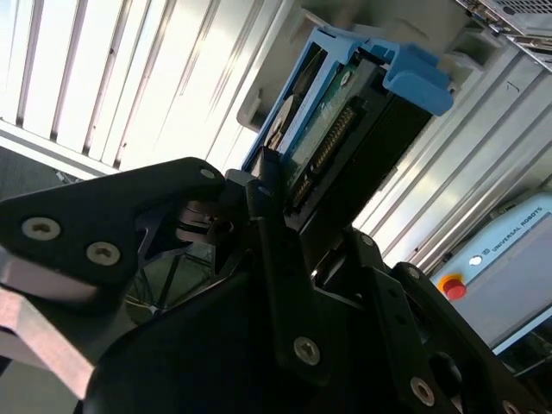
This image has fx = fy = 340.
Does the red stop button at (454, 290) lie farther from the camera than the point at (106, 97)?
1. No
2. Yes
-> 2
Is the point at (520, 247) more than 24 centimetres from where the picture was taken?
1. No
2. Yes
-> 2
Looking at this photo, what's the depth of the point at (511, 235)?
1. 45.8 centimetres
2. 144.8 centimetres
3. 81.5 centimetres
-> 1
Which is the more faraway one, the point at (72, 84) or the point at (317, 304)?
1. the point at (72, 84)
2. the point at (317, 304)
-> 1
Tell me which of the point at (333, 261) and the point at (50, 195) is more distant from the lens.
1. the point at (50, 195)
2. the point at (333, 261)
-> 2
